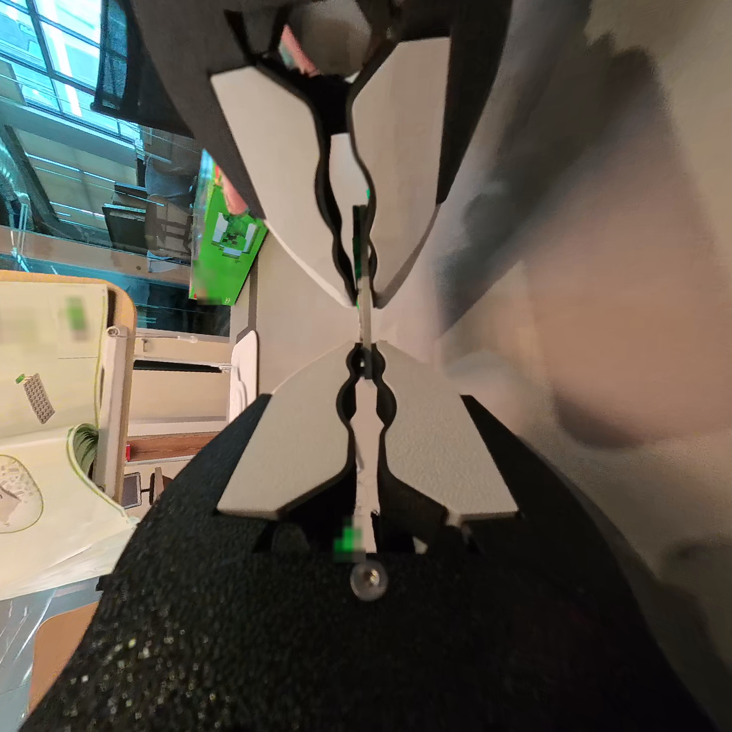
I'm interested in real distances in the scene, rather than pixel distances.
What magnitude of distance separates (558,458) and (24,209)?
6.393 metres

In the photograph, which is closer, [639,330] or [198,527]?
[198,527]

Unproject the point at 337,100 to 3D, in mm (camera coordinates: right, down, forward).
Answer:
(-10, -91, 105)

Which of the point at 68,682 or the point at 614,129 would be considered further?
the point at 614,129

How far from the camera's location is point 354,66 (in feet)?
0.330

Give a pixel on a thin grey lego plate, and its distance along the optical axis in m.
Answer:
(365, 317), 0.132 m

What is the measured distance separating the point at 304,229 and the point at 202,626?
0.114 m

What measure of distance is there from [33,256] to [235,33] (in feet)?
14.316

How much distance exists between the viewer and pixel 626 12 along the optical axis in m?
0.101

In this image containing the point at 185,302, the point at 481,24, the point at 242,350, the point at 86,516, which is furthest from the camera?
the point at 185,302

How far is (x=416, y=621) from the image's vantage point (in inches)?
1.78

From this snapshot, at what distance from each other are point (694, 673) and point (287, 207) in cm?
18.1

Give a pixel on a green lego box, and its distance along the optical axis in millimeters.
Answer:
(225, 245), 440 millimeters

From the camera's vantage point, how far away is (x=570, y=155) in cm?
11.3

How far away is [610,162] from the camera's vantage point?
103mm

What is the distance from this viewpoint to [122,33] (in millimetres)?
997

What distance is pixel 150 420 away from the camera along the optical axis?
3.242 m

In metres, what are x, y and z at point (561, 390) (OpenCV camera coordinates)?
(0.071, 0.009, 0.111)

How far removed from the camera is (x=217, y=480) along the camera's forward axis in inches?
2.72

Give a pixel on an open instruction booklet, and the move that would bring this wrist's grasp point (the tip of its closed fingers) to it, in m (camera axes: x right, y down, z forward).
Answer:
(39, 396), offset (-0.379, 0.044, 0.213)
